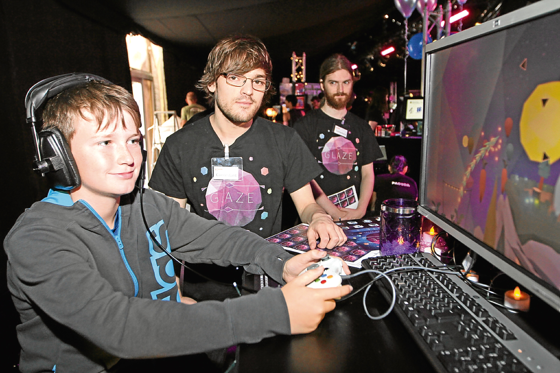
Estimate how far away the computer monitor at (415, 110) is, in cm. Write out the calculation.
Endpoints: (414, 98), (414, 119)
True span ≈ 30.1 cm
Apparent span = 119 - 98 = 21 px
Focal length ≈ 340 px
Depth = focal length × true span / apparent span = 340 × 30.1 / 21 = 487.3 cm
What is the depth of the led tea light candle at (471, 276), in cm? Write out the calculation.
Endpoints: (466, 274), (478, 280)
True span ≈ 3.7 cm
Apparent span = √((478 - 466)² + (280 - 274)²) = 13 px
Depth = focal length × true span / apparent span = 340 × 3.7 / 13 = 96.8 cm
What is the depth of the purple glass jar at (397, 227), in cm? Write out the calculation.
Endpoints: (399, 198), (399, 254)
True span ≈ 18.7 cm
Apparent span = 254 - 198 = 56 px
Depth = focal length × true span / apparent span = 340 × 18.7 / 56 = 113.5 cm
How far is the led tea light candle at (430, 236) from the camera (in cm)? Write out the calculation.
Endpoints: (434, 226), (424, 242)
True span ≈ 6.8 cm
Apparent span = √((434 - 424)² + (242 - 226)²) = 19 px
Depth = focal length × true span / apparent span = 340 × 6.8 / 19 = 121.7 cm
